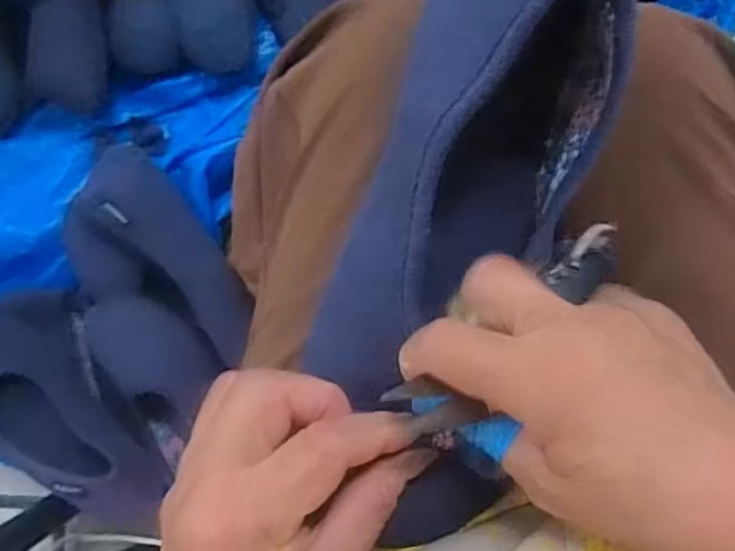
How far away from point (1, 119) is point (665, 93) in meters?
0.704

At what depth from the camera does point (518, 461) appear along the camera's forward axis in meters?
0.248

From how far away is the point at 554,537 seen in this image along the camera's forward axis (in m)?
0.260

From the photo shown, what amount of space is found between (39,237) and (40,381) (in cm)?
16.5

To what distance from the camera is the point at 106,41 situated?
74.5 centimetres

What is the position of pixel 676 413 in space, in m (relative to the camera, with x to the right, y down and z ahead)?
(0.102, 0.046, 0.228)

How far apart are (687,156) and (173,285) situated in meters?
0.496

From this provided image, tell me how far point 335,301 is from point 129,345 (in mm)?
472

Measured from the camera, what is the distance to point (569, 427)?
0.224 meters

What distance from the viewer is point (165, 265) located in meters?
0.684

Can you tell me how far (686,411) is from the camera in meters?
0.230

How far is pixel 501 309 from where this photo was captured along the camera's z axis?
25.2cm

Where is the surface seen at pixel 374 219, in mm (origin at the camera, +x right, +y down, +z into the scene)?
(4, -21, 287)

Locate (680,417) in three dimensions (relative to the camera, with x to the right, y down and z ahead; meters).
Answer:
(0.103, 0.047, 0.227)

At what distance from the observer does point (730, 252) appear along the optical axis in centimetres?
31.3

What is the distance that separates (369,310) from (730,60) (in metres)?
0.241

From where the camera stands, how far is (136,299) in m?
0.703
